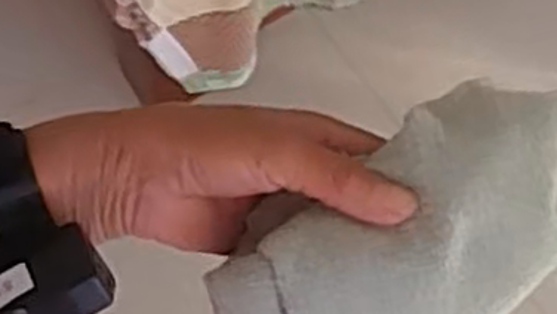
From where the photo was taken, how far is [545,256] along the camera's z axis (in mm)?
437

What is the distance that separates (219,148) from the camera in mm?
419

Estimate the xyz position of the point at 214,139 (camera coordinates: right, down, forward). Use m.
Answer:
(-0.026, -0.007, 0.422)

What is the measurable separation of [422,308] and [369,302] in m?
0.022

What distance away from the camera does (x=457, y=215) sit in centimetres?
41.4

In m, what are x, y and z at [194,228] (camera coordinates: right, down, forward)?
(-0.035, 0.030, 0.447)

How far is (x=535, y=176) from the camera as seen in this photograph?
1.414ft

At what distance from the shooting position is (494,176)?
1.391ft

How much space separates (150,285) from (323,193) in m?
1.275

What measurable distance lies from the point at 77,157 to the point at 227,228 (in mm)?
73

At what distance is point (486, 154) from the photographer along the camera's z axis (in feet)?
1.391

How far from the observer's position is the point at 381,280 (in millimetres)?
410

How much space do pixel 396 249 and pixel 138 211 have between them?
10.4cm

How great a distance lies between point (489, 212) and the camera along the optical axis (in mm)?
424

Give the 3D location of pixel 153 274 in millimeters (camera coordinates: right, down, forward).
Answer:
(-197, 185, 1668)

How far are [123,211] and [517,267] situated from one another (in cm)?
15.8

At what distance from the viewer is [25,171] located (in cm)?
41.9

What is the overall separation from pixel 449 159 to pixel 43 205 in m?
0.162
